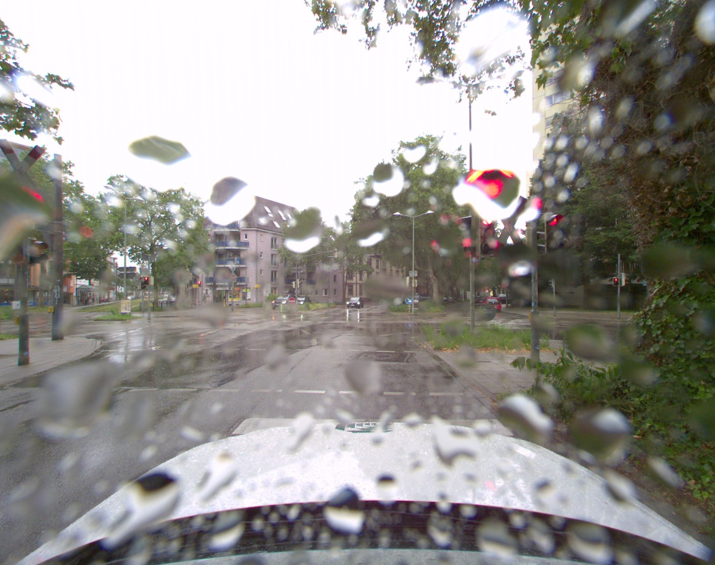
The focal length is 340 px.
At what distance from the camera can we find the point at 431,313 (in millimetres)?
27212

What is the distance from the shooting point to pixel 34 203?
7720 mm

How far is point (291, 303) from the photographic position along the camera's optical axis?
3010 centimetres

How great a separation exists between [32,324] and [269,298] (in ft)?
136

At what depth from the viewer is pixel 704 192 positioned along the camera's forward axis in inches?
915

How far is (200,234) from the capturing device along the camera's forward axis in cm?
3730

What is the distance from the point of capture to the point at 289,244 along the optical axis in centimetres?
5332

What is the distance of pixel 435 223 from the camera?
35253 millimetres

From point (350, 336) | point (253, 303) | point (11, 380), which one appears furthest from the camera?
point (253, 303)

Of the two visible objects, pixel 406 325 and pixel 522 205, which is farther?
pixel 406 325

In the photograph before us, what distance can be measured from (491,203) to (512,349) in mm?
4200

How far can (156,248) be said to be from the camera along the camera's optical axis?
36.3 metres

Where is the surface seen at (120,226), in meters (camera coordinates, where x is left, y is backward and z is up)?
(22.83, -33.03, 5.25)

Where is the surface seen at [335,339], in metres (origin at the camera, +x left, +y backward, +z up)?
(0.71, -10.84, -1.82)

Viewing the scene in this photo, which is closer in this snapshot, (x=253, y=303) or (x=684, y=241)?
(x=684, y=241)

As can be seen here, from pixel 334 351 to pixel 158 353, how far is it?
15.7 ft

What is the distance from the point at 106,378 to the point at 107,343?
6.78 metres

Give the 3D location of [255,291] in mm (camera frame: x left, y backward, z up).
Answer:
(16009, -53534, -1478)

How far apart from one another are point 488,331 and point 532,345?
2040 mm

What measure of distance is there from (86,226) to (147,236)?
961 centimetres

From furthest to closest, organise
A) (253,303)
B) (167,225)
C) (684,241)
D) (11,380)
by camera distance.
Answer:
(253,303) > (167,225) > (684,241) > (11,380)

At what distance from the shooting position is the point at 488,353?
843 centimetres

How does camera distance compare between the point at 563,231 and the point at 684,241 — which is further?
the point at 684,241
